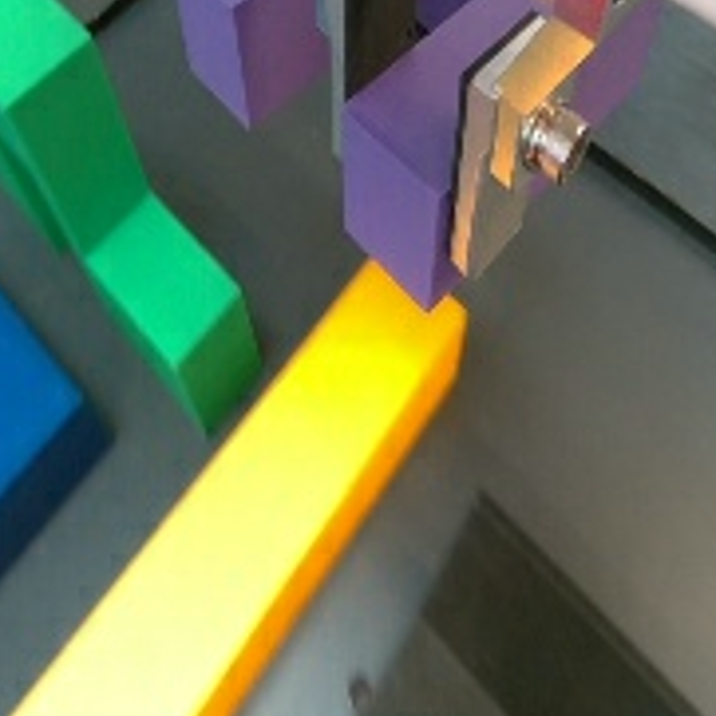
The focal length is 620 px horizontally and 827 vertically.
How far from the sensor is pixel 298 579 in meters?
0.198

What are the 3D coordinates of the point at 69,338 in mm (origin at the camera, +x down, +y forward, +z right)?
(-6, 262, -120)

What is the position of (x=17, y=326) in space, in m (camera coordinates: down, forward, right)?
(-0.009, 0.229, -0.124)

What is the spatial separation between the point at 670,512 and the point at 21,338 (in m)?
0.242

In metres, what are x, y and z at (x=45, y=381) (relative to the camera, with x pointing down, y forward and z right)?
(0.006, 0.221, -0.109)

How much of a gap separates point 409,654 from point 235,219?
6.25 inches

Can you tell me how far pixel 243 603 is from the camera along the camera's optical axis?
18.5 centimetres

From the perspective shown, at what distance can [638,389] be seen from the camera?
24.4cm

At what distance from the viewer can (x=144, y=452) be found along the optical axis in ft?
0.797

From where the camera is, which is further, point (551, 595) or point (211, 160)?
point (211, 160)

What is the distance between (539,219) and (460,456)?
0.095 meters

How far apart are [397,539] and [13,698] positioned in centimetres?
13.4

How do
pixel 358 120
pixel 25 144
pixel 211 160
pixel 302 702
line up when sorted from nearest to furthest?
pixel 358 120 < pixel 25 144 < pixel 302 702 < pixel 211 160

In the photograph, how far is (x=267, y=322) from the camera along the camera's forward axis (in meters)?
0.262

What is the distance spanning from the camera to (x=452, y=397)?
0.246 meters

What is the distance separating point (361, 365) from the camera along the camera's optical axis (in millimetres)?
211

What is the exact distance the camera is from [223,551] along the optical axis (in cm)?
19.0

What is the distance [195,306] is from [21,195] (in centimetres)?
10.4

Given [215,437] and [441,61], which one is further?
[215,437]

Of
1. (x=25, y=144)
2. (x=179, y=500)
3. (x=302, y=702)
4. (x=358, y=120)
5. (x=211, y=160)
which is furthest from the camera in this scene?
(x=211, y=160)

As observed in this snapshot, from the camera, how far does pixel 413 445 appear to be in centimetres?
24.0

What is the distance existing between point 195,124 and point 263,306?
0.291ft

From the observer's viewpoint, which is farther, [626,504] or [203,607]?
[626,504]
